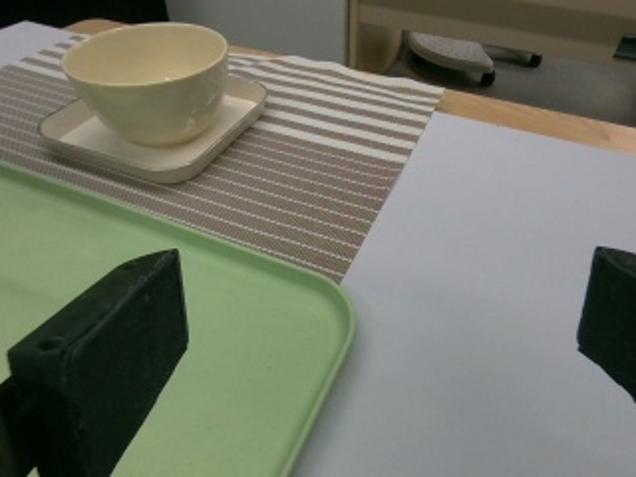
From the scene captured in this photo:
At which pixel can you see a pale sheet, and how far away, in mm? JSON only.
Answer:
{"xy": [537, 259], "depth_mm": 267}

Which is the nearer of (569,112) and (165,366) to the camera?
(165,366)

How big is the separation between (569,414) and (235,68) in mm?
435

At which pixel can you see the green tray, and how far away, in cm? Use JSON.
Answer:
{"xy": [72, 259], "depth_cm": 27.2}

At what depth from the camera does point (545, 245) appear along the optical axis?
0.903ft

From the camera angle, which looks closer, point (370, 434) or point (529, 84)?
point (370, 434)

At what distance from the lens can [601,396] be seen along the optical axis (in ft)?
0.666

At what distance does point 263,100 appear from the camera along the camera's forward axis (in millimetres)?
385

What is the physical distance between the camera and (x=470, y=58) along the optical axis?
169.1cm

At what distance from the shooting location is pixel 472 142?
36.3 centimetres

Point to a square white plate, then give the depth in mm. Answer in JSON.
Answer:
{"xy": [161, 158], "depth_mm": 346}

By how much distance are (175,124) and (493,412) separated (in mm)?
285

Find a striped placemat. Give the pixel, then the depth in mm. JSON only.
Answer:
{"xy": [301, 169], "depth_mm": 337}

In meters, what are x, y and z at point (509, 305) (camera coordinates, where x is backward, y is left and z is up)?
(-0.243, -0.111, -0.038)

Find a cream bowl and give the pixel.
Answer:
[146, 80]

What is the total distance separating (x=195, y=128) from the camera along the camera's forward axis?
1.135ft

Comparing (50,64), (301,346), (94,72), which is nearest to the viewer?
(301,346)

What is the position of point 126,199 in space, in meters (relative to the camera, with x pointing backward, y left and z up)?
(-0.314, 0.135, 0.028)

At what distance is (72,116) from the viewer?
0.383m

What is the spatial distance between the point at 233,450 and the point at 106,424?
0.139 meters

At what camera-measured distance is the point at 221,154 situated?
0.353 metres

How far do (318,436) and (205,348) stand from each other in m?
0.073
